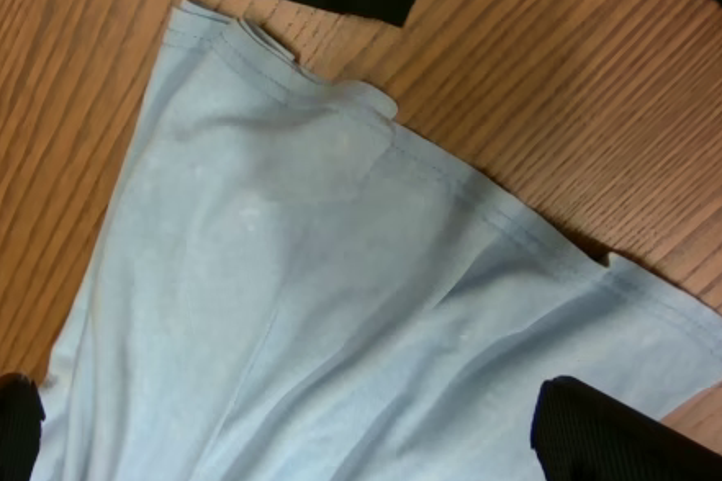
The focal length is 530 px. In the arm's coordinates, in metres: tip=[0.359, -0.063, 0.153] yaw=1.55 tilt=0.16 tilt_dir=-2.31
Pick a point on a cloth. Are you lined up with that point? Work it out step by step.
Cloth: at (336, 306)
Where the gripper would land: (330, 176)
Gap right in the picture: about 0.004 m
Gap up in the picture: about -0.067 m
Picture right, in the arm's axes = (cos(yaw), sin(yaw)) = (cos(1.55), sin(1.55)) = (0.021, 1.000)
Picture up, in the arm's axes = (-sin(yaw), cos(yaw)) = (-1.000, 0.021)
Move = gap right * picture right + gap up * picture up = 0.004 * (0.021, 1.000) + (-0.067) * (-1.000, 0.021) = (0.067, 0.003) m
New position = tip + move = (0.359, -0.063) + (0.067, 0.003) = (0.426, -0.060) m
Length of the move = sqrt(0.067^2 + 0.003^2) = 0.067 m
Lined up (within 0.02 m)? 0.067 >= 0.02, so no
